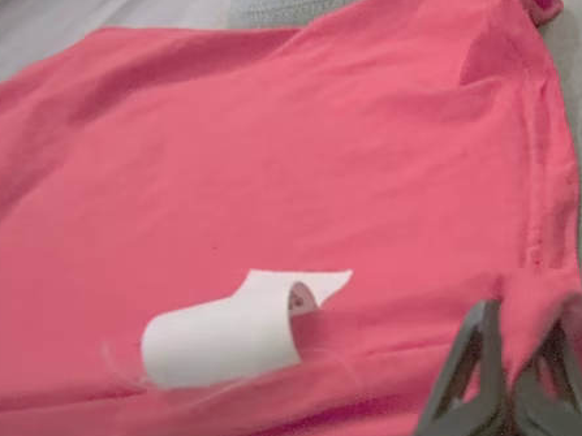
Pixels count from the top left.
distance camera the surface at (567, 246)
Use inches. 7.0 in
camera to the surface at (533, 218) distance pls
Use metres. 0.187 m
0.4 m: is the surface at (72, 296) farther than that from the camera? no
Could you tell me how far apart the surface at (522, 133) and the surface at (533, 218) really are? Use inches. 1.7 in
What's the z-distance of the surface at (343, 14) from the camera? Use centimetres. 33.2 cm
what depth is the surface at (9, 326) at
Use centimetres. 24.8 cm
